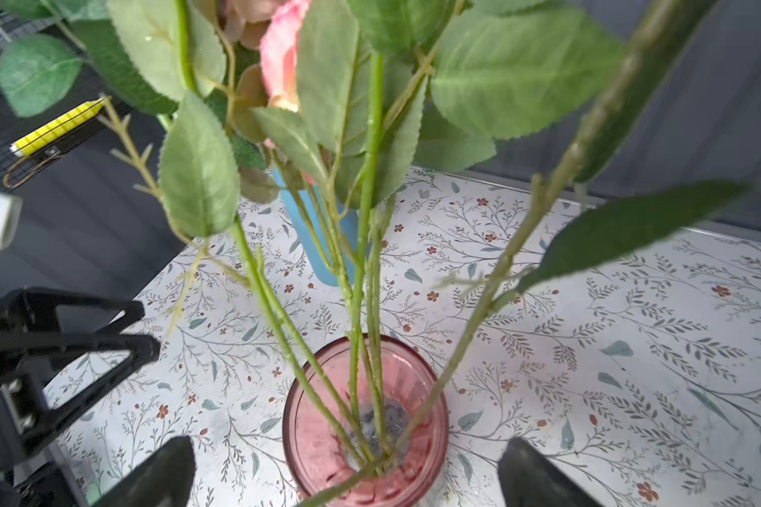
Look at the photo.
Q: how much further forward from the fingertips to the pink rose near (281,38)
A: About 78 millimeters, forward only.
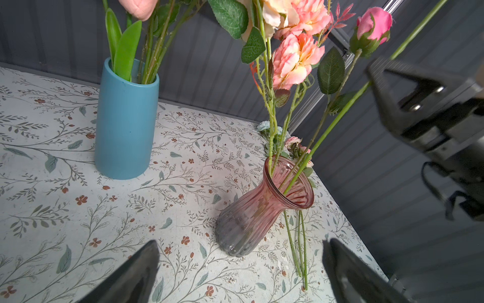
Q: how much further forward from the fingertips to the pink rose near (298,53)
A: About 186 millimeters, forward only.
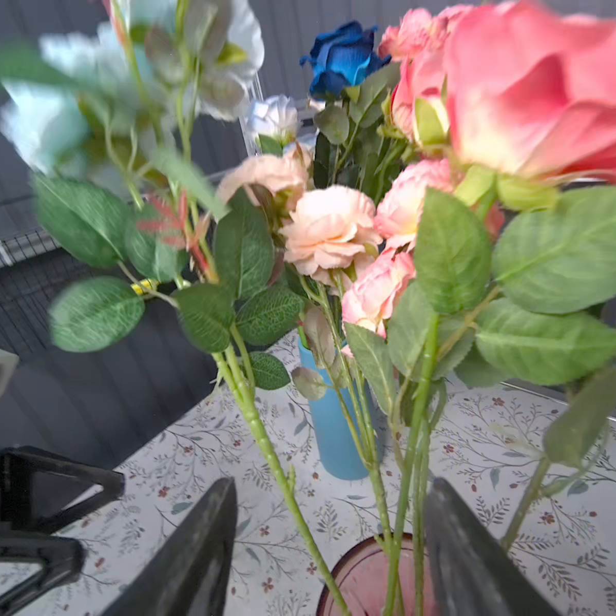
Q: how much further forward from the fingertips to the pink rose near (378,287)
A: About 108 millimeters, forward only.
